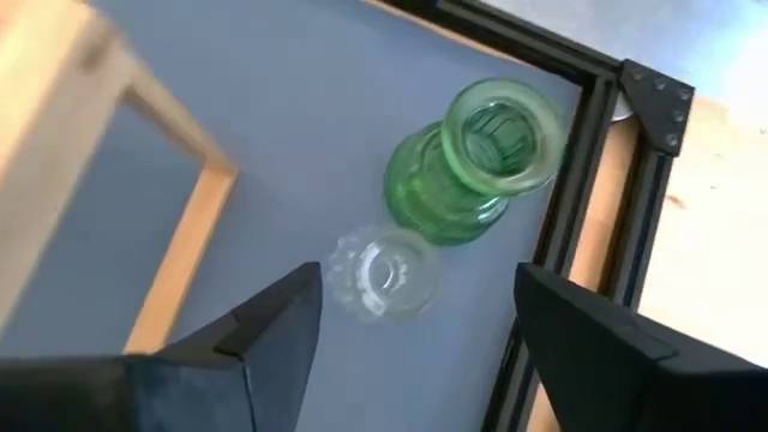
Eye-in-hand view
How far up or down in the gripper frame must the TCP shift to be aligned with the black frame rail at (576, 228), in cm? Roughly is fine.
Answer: Move 5 centimeters down.
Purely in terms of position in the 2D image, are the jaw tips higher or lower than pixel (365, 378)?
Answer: In the 2D image, the jaw tips appear higher than pixel (365, 378).
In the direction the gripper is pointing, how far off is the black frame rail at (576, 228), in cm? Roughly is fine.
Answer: Approximately 16 centimeters.
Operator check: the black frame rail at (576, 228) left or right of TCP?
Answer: It's right for the black frame rail at (576, 228).
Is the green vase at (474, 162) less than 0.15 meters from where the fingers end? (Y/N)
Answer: Y.
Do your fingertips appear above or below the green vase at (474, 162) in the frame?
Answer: The fingertips appear below the green vase at (474, 162) in the frame.
